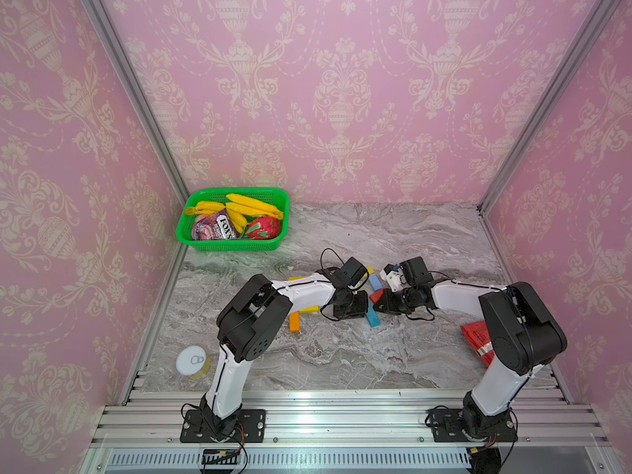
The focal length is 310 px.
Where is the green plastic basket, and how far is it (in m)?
(212, 219), 1.072 m
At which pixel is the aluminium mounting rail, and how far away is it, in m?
(389, 433), 0.747 m
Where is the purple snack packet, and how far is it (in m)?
(218, 225), 1.071 m
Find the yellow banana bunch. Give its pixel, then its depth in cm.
(237, 207), 110.4 cm
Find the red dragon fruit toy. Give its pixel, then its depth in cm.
(258, 228), 105.3 cm
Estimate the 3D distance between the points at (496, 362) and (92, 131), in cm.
101.1
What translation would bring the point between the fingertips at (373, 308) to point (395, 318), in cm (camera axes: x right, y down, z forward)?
6.3, 2.8, -1.5
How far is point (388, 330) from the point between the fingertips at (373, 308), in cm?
7.8
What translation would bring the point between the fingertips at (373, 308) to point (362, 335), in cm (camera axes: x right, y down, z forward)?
-4.1, 6.6, -4.9
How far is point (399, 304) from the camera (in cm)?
84.8
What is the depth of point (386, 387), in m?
0.815
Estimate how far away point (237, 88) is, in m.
0.897
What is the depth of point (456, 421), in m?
0.752
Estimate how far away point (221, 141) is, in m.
1.032
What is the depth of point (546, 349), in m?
0.489
